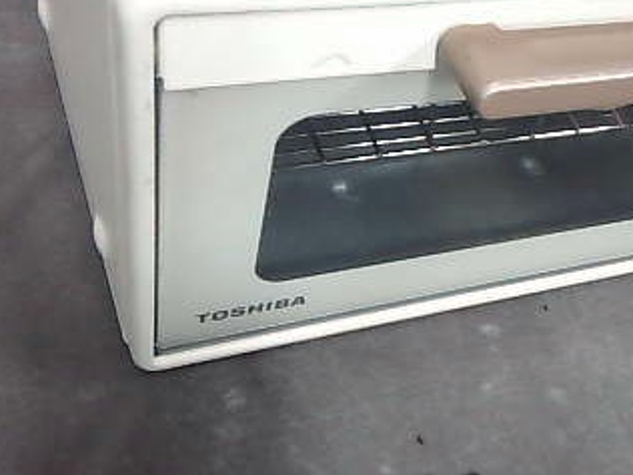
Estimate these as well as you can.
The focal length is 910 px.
The z-distance from the camera to pixel <155, 45> is two hundred twenty-nine millimetres.
Pixel <611, 37> appears at a camera distance of two hundred fifty-seven millimetres.
From the viewpoint of this photo, pixel <155, 175> is two hundred sixty-nine millimetres away.
The z-distance from the camera to pixel <281, 389> is three hundred eighty-five millimetres.
The z-distance from the camera to pixel <213, 161> is two hundred sixty-nine millimetres.
Along the camera's viewing axis, pixel <385, 463> is three hundred seventy-one millimetres out.
The estimated depth of pixel <213, 27> from the camera is two hundred twenty-seven millimetres.
